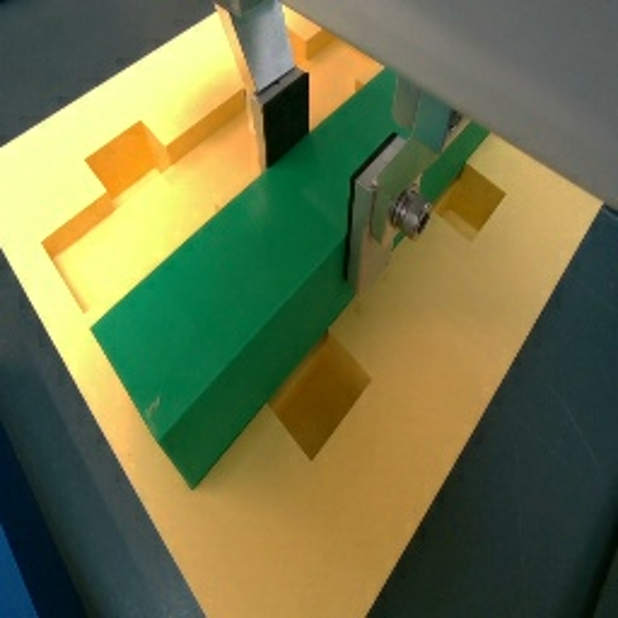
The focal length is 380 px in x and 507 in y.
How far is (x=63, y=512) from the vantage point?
0.171 meters

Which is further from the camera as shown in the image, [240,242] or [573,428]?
[573,428]

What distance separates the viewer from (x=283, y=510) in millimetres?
123

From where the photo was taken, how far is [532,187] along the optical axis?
182mm

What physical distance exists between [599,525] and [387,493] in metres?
0.121

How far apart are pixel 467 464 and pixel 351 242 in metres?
0.114

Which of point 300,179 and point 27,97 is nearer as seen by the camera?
point 300,179

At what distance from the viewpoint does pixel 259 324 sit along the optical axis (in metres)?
0.110

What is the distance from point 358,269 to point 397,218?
0.020 meters

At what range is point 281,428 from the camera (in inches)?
5.25

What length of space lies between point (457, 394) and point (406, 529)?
42 millimetres

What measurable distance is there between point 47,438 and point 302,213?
15.6cm

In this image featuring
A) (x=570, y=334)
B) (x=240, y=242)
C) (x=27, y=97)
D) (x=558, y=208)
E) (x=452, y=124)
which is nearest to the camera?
(x=452, y=124)

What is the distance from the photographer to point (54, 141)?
192mm

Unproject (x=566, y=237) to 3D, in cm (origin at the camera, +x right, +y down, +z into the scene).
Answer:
(12.0, -2.4, 16.9)

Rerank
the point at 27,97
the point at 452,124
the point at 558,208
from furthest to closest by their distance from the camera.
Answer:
the point at 27,97
the point at 558,208
the point at 452,124

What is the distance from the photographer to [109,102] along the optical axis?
8.06 inches

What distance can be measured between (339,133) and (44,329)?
0.181 meters

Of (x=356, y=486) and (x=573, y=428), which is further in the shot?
(x=573, y=428)

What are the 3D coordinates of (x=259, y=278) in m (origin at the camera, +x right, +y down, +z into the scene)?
(-0.013, -0.007, 0.117)

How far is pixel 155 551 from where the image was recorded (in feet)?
0.543

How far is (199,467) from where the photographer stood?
0.120m

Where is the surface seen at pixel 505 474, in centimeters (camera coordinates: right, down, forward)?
(9.8, 6.0, 18.0)
